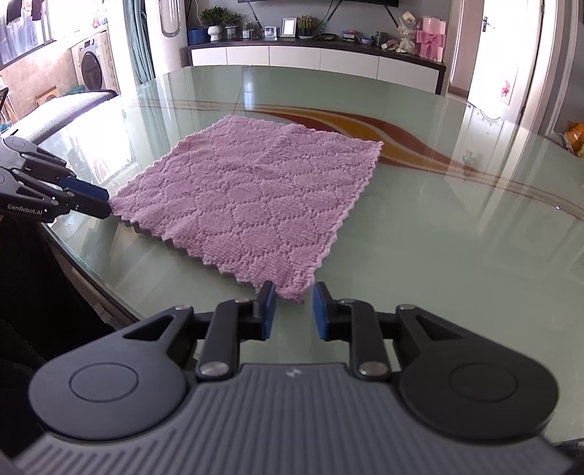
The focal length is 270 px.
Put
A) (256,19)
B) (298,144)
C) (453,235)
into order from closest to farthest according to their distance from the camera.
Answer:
(453,235) < (298,144) < (256,19)

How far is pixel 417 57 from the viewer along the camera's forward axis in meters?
1.303

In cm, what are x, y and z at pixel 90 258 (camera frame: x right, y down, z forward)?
(-17.8, 2.6, 18.4)

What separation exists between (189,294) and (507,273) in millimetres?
251

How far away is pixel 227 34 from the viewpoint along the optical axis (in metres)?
1.790

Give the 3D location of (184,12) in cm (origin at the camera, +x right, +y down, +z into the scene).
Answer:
(-97.3, -188.3, 164.2)

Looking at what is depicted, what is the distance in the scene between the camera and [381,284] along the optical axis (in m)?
0.175

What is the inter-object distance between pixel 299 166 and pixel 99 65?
9.615 feet

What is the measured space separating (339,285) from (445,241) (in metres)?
0.104

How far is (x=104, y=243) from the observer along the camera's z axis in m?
0.197

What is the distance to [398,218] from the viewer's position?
0.222m

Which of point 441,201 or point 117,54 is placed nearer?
point 441,201

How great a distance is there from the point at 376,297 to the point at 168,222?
0.569 feet

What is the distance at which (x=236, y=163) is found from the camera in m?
0.267

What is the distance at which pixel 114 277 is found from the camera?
0.174 meters

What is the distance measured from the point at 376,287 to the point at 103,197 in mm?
254

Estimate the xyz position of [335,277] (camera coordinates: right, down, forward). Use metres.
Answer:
(0.027, 0.033, 0.180)

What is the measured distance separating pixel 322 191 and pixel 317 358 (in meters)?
0.147

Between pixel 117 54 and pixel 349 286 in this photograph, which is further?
pixel 117 54

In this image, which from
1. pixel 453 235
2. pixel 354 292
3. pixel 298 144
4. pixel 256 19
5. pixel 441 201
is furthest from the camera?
pixel 256 19

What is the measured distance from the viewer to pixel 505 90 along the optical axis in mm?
1624

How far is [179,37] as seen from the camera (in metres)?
1.753
